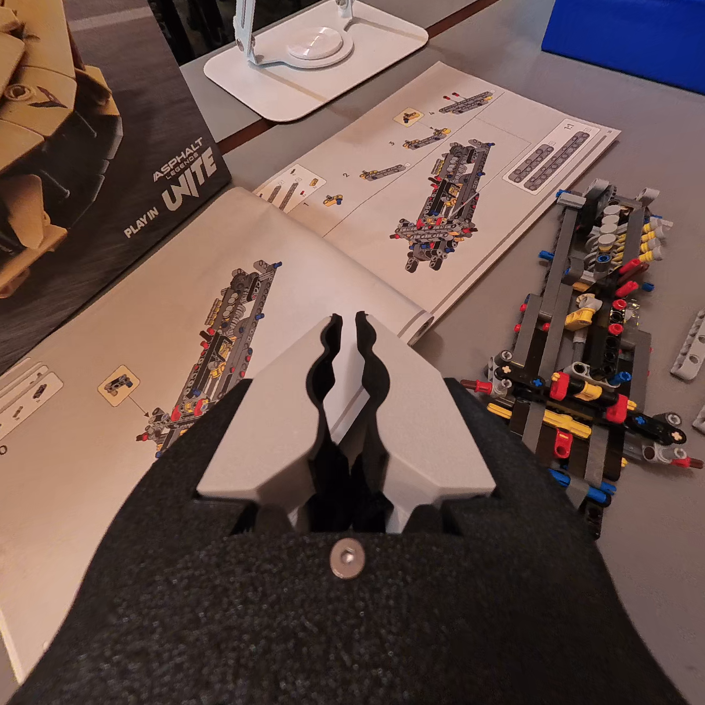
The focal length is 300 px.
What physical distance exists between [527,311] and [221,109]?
1.175ft

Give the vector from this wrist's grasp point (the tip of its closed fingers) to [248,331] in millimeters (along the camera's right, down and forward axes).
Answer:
(-69, 1, 41)

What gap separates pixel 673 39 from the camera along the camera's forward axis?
25.9 centimetres

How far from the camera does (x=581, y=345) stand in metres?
0.177

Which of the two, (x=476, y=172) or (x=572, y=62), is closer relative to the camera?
(x=476, y=172)

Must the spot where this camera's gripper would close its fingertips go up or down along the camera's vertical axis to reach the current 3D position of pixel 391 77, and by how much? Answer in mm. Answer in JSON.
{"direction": "up", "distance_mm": 278}

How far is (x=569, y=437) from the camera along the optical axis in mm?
157

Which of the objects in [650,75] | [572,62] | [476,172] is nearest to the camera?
[476,172]

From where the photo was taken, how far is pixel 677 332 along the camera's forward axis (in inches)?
7.33

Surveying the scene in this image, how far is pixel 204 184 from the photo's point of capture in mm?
244

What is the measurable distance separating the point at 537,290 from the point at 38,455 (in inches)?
13.16

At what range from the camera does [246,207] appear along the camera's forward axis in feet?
0.758

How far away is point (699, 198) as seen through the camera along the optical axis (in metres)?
0.227

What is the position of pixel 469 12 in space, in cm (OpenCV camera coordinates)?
(14.1, -41.2, 35.8)

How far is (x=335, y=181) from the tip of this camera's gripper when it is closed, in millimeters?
165

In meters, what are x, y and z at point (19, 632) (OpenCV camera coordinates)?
(-0.163, 0.138, 0.145)

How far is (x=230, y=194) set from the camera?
236 millimetres

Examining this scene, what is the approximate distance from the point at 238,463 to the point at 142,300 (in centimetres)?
20.3

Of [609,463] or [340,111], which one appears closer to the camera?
[609,463]

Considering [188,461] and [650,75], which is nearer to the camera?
[188,461]

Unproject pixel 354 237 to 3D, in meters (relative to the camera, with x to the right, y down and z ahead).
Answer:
(0.001, -0.088, 0.226)

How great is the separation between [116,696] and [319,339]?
0.094 meters

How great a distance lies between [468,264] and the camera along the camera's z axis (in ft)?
0.691

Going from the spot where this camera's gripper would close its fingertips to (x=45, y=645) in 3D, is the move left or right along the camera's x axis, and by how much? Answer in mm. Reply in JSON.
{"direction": "left", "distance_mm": 146}

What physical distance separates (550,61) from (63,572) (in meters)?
0.570

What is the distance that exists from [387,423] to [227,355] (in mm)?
144

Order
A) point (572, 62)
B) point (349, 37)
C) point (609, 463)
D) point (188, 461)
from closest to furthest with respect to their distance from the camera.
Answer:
point (188, 461)
point (609, 463)
point (572, 62)
point (349, 37)
